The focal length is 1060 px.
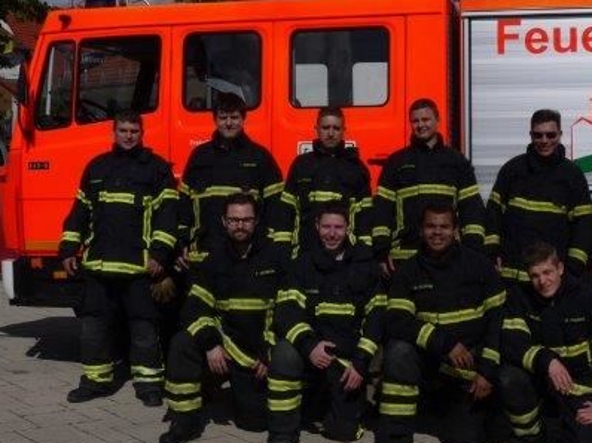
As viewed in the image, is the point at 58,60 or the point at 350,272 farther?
the point at 58,60

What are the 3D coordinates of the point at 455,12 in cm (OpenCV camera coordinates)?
(105, -138, 686)

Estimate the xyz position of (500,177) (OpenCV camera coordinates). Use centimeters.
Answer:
(122, -26, 625)

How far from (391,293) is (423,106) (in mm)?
1147

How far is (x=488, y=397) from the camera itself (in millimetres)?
5671

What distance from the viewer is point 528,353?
17.9 feet

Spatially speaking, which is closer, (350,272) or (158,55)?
(350,272)

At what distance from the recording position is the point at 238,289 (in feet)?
19.7

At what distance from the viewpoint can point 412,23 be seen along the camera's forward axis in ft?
22.1

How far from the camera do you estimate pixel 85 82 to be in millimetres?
7524

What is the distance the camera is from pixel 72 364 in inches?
324

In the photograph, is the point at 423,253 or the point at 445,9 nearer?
the point at 423,253

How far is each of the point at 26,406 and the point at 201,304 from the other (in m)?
1.57

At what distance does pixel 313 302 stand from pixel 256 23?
2201 millimetres

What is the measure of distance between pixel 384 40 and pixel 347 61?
0.28 m

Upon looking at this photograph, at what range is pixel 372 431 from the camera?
6205 millimetres

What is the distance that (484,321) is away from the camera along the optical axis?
562 cm

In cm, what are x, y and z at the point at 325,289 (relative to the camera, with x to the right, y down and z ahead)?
(16, 37, 579)

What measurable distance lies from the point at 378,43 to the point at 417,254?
1725 millimetres

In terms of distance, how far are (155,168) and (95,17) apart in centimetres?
144

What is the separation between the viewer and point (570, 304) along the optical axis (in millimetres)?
5489
